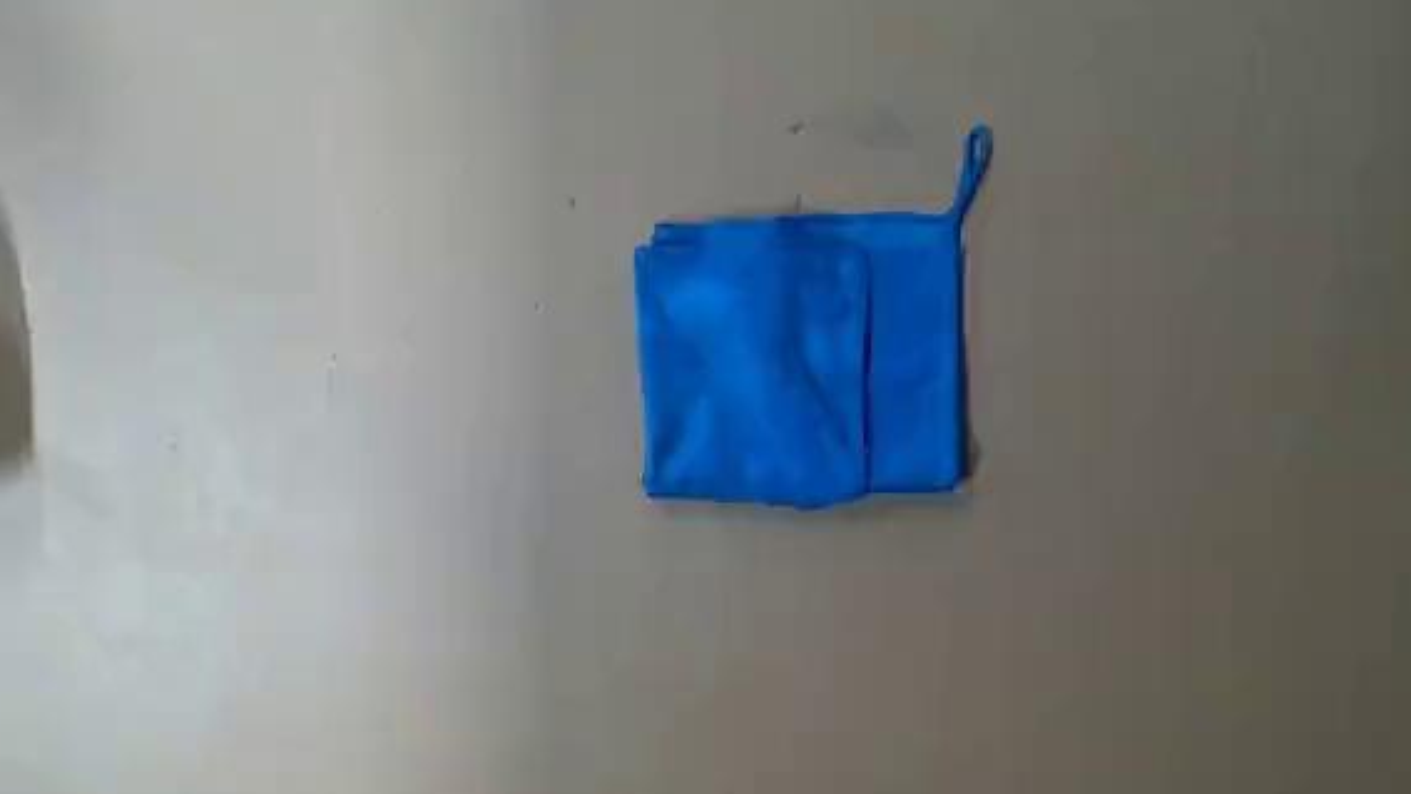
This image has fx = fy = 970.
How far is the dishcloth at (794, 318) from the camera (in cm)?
50.9
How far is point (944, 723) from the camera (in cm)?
55.1
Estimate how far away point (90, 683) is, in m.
0.571
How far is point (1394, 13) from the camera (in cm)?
46.8
